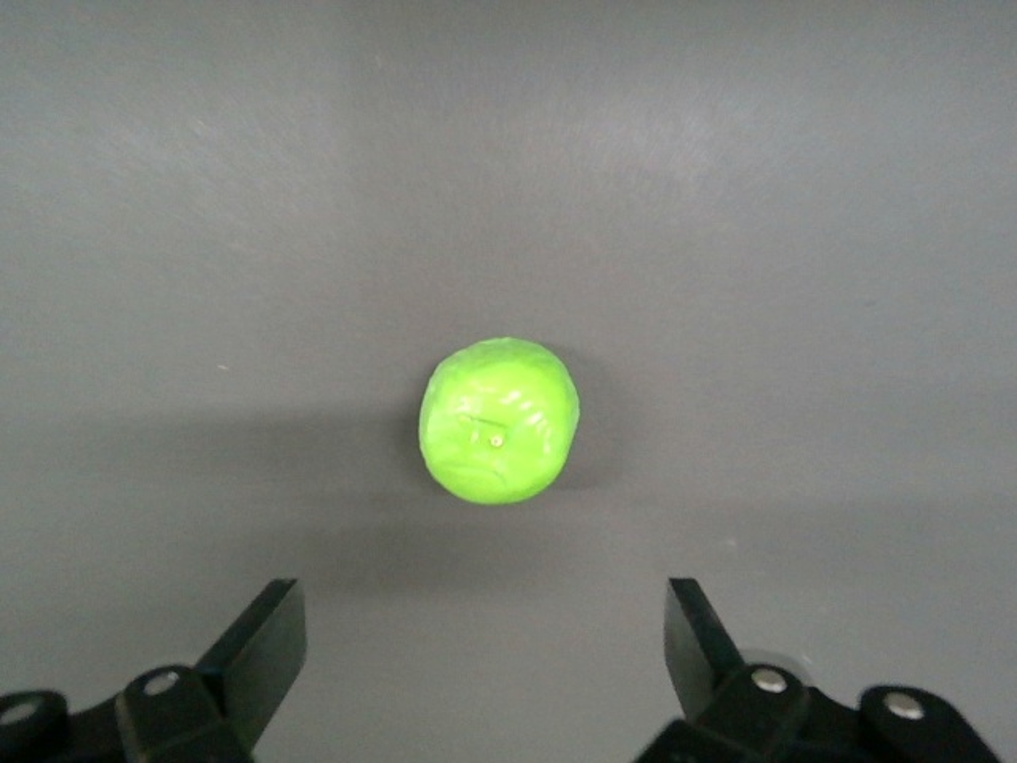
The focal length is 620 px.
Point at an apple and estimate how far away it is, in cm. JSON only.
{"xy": [499, 418], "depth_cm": 23.8}
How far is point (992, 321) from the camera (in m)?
0.305
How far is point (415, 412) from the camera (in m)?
0.316
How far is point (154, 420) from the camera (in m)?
0.318
